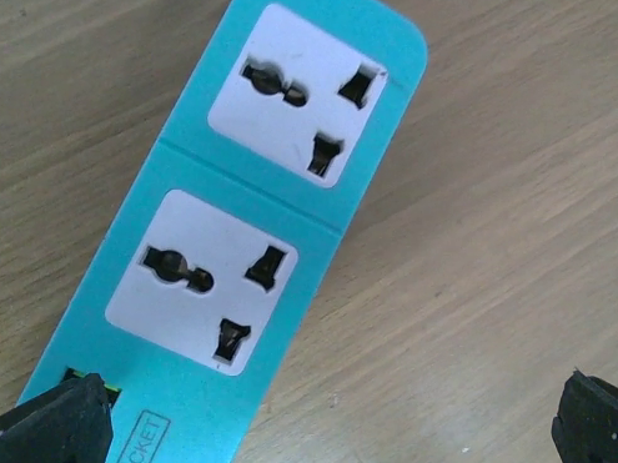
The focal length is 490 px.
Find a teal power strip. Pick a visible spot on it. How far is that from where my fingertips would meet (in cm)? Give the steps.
Where the fingertips would meet: at (335, 408), depth ~ 9.6 cm
Teal power strip: at (187, 307), depth ~ 11.3 cm
Forward = object depth - fingertip depth = 11.3 - 9.6 = 1.7 cm
Right of the fingertips ~ -3.4 cm
Down from the fingertips ~ -1.7 cm
Distance = sqrt(forward**2 + right**2 + down**2) = sqrt(1.7**2 + (-3.4)**2 + (-1.7)**2) = 4.2 cm
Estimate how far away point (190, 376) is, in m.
0.113
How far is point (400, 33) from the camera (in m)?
0.122
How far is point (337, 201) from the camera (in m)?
0.120
